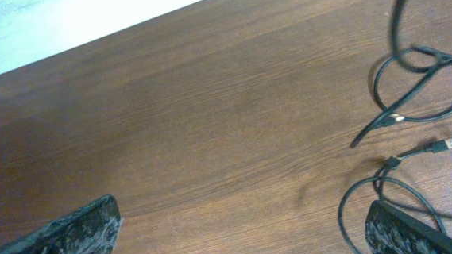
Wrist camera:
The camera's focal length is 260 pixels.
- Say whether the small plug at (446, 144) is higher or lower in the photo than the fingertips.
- higher
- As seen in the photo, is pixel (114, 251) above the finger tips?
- no
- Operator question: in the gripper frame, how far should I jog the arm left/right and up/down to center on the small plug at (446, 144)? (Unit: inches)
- right: 11.6 inches, down: 4.9 inches
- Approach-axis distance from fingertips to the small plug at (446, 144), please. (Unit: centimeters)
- approx. 25.4 centimeters
